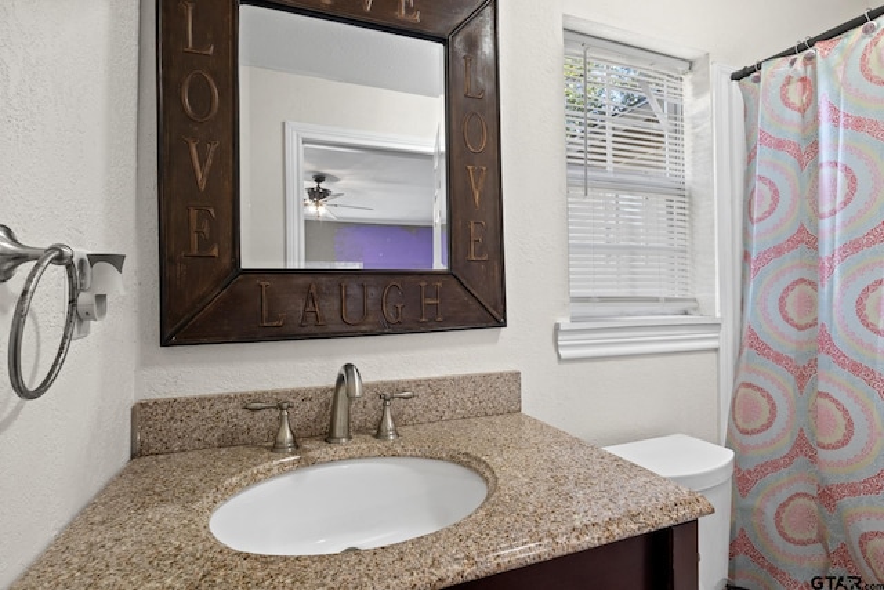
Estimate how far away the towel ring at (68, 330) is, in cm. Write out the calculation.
Edge pixels: (60, 244), (28, 401)
Actual span: about 14.6 cm
Span in the image = sqrt((60 - 28)^2 + (401 - 244)^2) = 160 px
Focal length: about 470 px
Depth = focal length * actual span / span in the image = 470 * 14.6 / 160 = 42.9 cm
